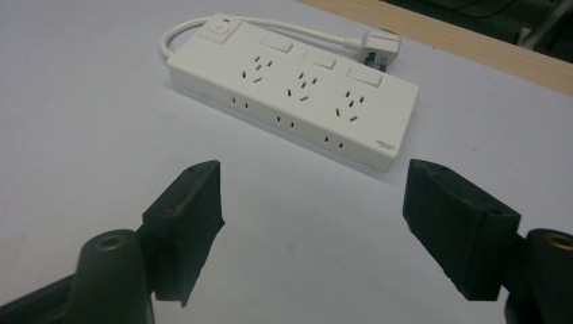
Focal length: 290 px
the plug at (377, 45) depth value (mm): 274
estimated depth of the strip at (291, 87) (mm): 251
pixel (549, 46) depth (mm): 1302
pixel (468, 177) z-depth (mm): 244
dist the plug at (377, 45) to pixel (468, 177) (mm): 143
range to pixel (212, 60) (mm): 263
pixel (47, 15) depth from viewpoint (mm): 321
